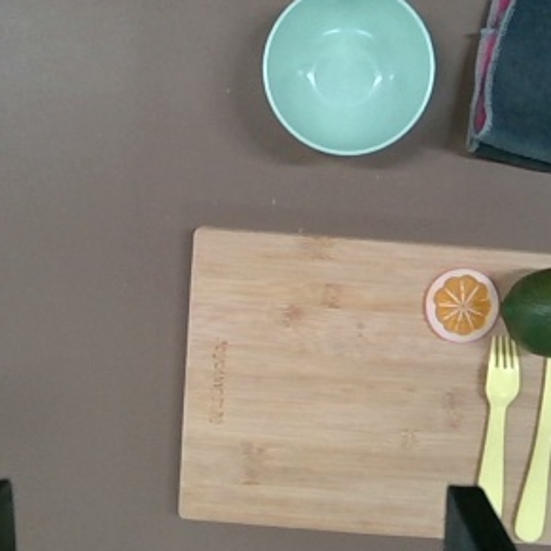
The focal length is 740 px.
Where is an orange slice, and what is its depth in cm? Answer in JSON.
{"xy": [462, 298], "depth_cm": 56.8}
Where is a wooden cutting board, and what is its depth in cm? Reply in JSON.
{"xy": [332, 417], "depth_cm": 58.5}
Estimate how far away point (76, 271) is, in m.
0.59
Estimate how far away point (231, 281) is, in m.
0.57
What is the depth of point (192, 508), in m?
0.60
